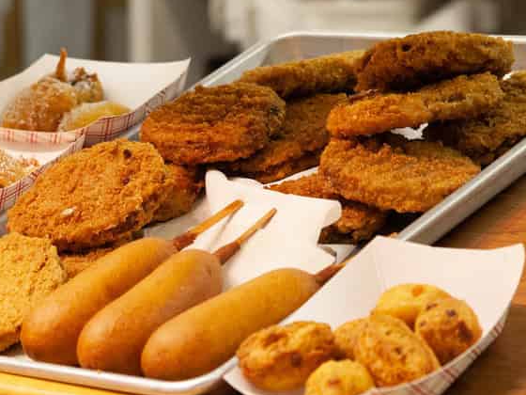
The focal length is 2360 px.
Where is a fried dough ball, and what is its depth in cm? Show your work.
Pixel: (286, 355)
Edge pixels: (241, 370), (332, 338)
Size in pixels = √((332 - 241)² + (370 - 338)²) = 96 px
Actual size ≈ 5.6 cm
Distance from the camera = focal length · actual size / size in pixels = 2360 · 5.6 / 96 = 137.7 cm
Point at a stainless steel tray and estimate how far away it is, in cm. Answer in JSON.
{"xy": [16, 364], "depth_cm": 147.9}
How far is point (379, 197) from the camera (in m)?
1.585
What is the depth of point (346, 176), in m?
1.607
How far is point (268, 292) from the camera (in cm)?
146.8
